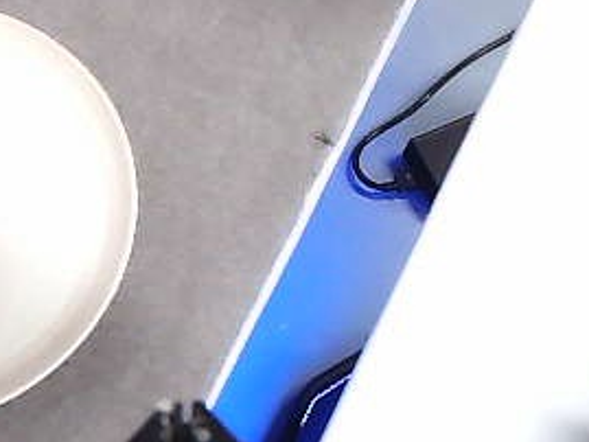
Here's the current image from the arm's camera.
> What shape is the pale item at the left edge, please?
It appears round, with a curved rim.
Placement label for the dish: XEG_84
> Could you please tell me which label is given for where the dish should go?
XEG_84
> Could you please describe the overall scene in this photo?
A pale round dish sits on a grey surface at the left, partly out of view. To the right, a strip lit in blue holds a black cable and dark objects, beside a bright white area. The dark tip of what looks like a gripper shows at the bottom edge.
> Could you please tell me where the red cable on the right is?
The cable is black, at the upper right.
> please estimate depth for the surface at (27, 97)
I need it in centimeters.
Approximately 46.2 cm
